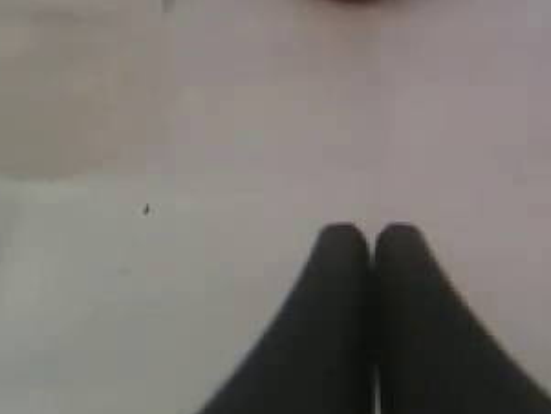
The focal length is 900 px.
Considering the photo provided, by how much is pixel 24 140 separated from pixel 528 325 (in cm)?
19.2

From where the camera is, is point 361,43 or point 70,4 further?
point 361,43

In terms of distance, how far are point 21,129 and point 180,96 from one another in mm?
78

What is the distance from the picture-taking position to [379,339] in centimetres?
9.8

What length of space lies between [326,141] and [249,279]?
8.0 cm

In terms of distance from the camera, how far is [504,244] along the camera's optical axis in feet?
1.102

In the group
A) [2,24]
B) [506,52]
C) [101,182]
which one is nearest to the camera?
[2,24]

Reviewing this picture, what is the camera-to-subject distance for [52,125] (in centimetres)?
34.0

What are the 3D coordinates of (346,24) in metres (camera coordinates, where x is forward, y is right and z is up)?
(0.441, 0.035, 0.090)

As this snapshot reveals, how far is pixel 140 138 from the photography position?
0.374m

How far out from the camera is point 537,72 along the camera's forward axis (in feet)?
1.365

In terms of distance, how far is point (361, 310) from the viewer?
9.6 cm

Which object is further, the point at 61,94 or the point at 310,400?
the point at 61,94

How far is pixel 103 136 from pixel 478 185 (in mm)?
149

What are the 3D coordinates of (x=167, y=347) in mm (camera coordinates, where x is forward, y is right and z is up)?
(302, -34, -44)

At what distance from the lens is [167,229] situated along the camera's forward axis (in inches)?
13.30

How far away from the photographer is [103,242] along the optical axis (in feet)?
1.092

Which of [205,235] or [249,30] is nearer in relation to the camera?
[205,235]

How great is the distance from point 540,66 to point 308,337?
361mm

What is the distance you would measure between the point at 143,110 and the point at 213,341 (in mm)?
111

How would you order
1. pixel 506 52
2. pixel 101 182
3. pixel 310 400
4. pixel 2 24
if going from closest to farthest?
pixel 310 400, pixel 2 24, pixel 101 182, pixel 506 52

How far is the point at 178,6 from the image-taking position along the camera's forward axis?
1.464ft

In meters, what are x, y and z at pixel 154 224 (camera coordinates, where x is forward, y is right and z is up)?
(0.339, -0.044, -0.006)
